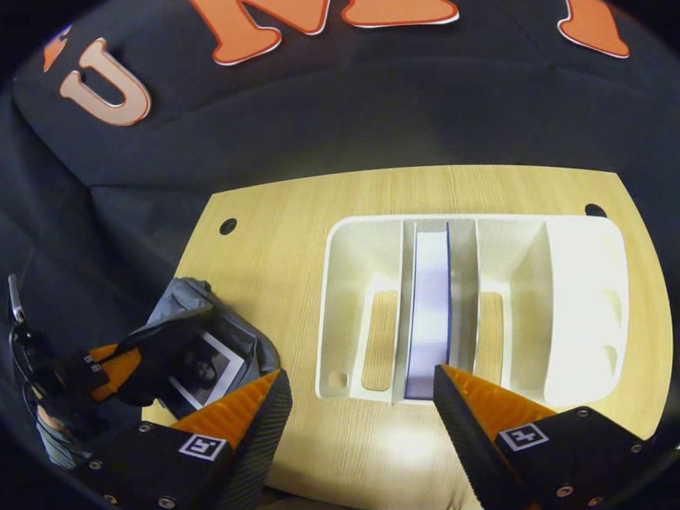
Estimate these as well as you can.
For the spot at x=243, y=454 versus the spot at x=187, y=215, closer to the camera is the spot at x=243, y=454.
Looking through the camera, the upright book at x=430, y=309 is about 19.4 cm away.
Measured from the camera, the spot at x=249, y=70 is 34.2 cm away.
The distance from the camera to the bookshelf at x=357, y=291 is 40.5 cm.
Relative to the camera, the bag at x=201, y=350 sits at a depth of 45.7 cm.
The distance separating the spot at x=538, y=366 and the upright book at x=430, y=309 is roughly 17.6 cm.
